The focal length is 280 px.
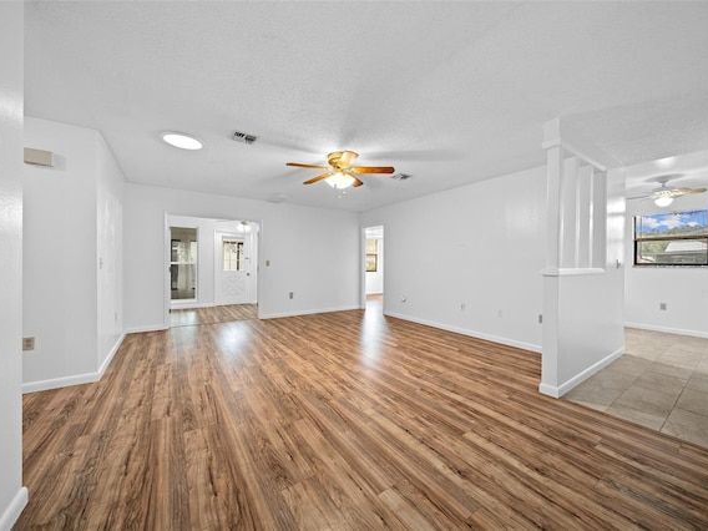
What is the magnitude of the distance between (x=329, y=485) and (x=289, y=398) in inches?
40.5

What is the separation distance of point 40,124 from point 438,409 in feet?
13.6

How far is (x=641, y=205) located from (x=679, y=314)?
2.00 m

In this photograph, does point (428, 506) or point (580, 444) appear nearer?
point (428, 506)

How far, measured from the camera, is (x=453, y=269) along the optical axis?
4750 mm

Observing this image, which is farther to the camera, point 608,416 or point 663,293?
point 663,293

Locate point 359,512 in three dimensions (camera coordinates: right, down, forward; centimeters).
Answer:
(3, 111, 126)

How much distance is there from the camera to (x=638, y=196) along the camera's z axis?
4.87 metres

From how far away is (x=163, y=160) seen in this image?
139 inches

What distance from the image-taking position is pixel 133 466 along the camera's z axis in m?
1.58

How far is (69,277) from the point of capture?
263 centimetres

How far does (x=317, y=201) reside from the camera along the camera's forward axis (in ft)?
18.9

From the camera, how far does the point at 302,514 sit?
4.12 feet

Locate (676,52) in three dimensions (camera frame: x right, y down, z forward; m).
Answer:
(1.89, -1.25, 1.56)

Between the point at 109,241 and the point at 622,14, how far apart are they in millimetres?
4659

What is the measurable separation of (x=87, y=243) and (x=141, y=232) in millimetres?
2255

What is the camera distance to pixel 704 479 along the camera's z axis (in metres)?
1.42

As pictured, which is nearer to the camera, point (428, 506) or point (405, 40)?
point (428, 506)

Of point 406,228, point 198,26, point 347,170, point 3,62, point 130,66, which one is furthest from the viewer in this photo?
point 406,228

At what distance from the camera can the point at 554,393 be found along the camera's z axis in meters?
2.34

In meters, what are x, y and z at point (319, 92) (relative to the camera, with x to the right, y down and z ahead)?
(-0.24, -1.26, 2.03)

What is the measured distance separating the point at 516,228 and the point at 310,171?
9.82ft

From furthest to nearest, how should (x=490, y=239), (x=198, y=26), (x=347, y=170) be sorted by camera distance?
(x=490, y=239) > (x=347, y=170) > (x=198, y=26)
